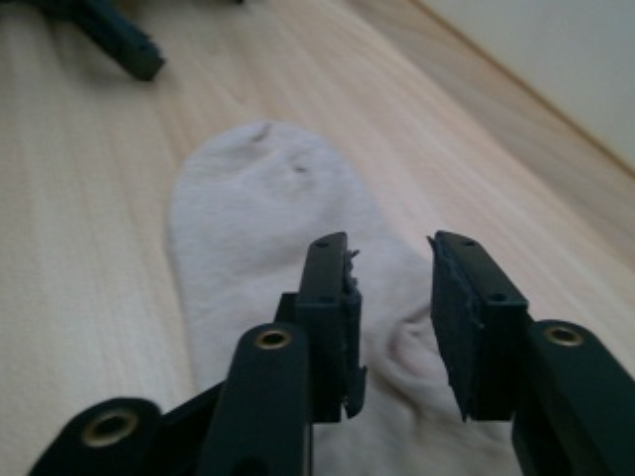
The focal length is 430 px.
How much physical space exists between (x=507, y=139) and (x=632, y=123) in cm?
5.3

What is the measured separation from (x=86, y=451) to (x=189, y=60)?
0.802 ft

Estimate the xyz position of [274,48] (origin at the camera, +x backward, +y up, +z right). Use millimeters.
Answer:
(-258, 112, -25)

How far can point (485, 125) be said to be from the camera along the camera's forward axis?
0.213 meters

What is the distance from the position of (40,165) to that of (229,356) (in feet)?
0.441

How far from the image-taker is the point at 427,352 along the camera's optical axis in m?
0.142

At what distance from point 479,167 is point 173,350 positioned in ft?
0.494

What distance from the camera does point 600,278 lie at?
0.160 metres

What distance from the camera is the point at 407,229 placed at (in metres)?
0.178

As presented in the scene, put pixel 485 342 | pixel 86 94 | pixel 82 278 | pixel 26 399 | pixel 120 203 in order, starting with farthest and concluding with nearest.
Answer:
pixel 86 94, pixel 120 203, pixel 82 278, pixel 26 399, pixel 485 342

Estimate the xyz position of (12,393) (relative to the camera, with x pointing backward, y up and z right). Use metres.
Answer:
(-0.147, -0.050, -0.098)

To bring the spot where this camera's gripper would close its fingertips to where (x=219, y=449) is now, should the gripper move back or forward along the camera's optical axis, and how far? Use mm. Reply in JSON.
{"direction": "back", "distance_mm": 65}

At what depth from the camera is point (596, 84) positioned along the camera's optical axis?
7.28 inches

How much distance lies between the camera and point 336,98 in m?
0.229

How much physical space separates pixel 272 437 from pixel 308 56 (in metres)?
0.242

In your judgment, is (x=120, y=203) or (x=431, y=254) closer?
(x=431, y=254)

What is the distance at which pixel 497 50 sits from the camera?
234 millimetres

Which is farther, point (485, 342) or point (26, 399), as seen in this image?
point (26, 399)

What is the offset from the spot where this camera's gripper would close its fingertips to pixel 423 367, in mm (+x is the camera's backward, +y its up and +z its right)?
(-30, -37, 17)

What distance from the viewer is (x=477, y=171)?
0.639 feet

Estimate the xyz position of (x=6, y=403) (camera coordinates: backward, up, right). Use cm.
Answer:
(-14.6, -5.3, -9.8)

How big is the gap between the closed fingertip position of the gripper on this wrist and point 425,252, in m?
0.064

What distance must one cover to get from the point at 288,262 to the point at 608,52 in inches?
6.38

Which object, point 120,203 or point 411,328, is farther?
point 120,203

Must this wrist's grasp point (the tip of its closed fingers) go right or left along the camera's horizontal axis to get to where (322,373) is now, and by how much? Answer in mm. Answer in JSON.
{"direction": "left", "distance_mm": 18}

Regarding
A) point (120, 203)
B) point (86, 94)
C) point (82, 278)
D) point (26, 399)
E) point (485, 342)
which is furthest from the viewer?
point (86, 94)

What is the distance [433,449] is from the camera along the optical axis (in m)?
0.129
